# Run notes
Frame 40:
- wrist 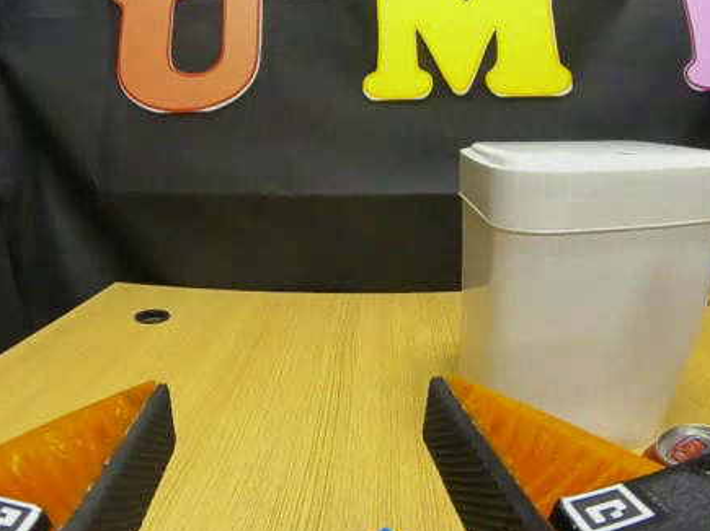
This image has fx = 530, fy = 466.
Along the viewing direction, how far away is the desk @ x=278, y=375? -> I'd estimate 537 millimetres.
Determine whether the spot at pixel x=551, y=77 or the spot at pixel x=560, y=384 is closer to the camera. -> The spot at pixel x=560, y=384 is closer.
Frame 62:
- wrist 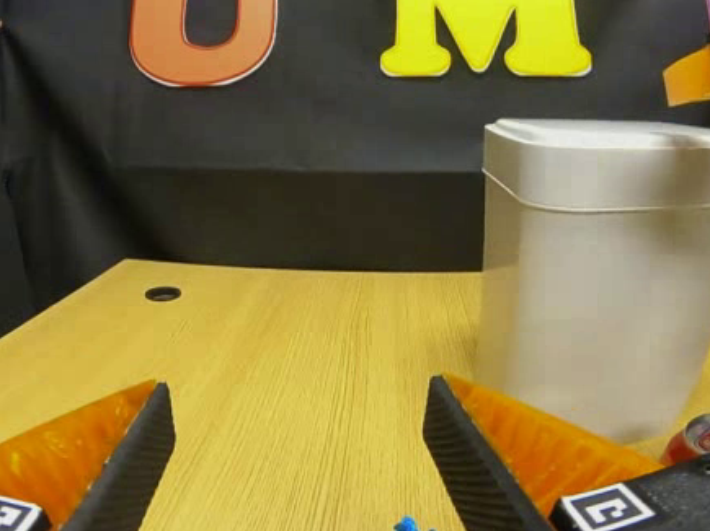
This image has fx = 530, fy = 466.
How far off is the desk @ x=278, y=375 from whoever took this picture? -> The depth is 492 millimetres.
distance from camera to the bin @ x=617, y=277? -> Around 300 millimetres.
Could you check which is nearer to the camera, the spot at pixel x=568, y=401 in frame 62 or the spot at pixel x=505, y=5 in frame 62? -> It looks like the spot at pixel x=568, y=401 in frame 62 is nearer.
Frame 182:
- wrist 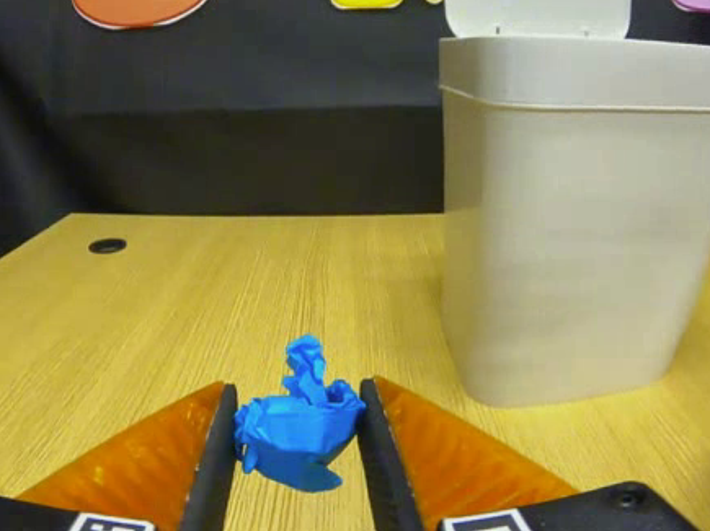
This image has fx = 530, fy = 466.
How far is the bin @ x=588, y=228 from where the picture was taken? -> Depth: 271 millimetres.
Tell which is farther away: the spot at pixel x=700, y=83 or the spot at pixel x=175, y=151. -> The spot at pixel x=175, y=151 is the farther one.
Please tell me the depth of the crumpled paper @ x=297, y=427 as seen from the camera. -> The camera is 127 millimetres from the crumpled paper @ x=297, y=427.
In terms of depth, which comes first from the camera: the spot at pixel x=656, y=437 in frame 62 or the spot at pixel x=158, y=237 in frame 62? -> Should be the spot at pixel x=656, y=437 in frame 62.
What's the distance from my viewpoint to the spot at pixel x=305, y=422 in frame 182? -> I'd say 128 millimetres.
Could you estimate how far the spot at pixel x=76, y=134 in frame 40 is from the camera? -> 765 millimetres from the camera.
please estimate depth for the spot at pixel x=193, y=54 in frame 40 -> Roughly 750 millimetres.
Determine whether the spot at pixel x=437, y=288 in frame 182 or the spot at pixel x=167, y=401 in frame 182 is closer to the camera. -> The spot at pixel x=167, y=401 in frame 182 sits closer.
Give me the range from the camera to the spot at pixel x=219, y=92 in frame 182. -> Maybe 695 millimetres.
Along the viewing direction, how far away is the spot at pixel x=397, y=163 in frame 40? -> It's roughly 764 millimetres from the lens.
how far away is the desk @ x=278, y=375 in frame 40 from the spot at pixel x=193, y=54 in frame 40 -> Roughly 590 millimetres.
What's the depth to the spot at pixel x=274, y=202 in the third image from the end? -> Close to 789 millimetres.
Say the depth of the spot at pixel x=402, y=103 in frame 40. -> It's 749 millimetres away.
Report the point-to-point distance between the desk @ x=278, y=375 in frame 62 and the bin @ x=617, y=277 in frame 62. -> 323 millimetres
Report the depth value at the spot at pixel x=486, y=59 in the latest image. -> Maybe 246 millimetres.
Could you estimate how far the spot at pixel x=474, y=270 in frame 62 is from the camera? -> Somewhere near 797 millimetres.
